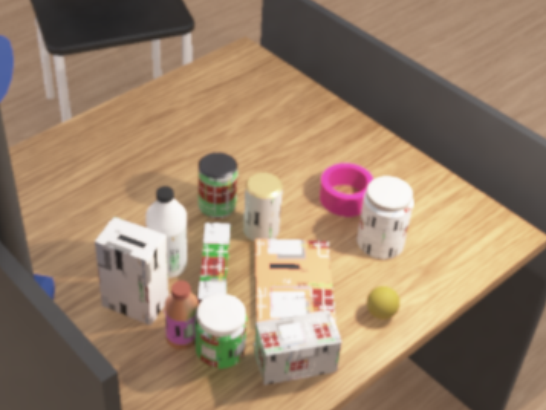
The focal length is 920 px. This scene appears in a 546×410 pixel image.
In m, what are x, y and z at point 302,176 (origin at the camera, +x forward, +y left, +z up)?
(1.835, -0.058, 0.057)

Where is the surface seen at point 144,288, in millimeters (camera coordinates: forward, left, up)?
(1485, 209, -135)

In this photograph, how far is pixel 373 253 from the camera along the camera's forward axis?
1673mm

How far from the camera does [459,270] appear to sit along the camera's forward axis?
1.678m

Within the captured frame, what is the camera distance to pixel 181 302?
1449mm

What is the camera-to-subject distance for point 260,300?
5.193ft

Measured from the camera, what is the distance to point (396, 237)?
1.647 metres

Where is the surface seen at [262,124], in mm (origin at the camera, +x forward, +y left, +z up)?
(1946, 23, 171)

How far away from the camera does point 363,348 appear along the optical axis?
1541 mm

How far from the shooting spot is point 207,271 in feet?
5.218

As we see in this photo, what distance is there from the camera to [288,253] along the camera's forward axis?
1665mm

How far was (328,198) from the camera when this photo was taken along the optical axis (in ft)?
5.736
